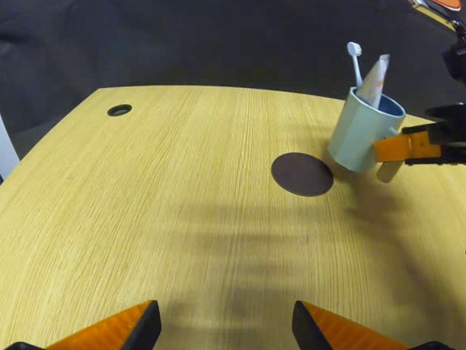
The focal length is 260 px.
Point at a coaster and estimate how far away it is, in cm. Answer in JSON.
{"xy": [302, 174], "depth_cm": 36.9}
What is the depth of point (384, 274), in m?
0.256
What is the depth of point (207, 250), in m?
0.282
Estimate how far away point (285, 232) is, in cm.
29.9
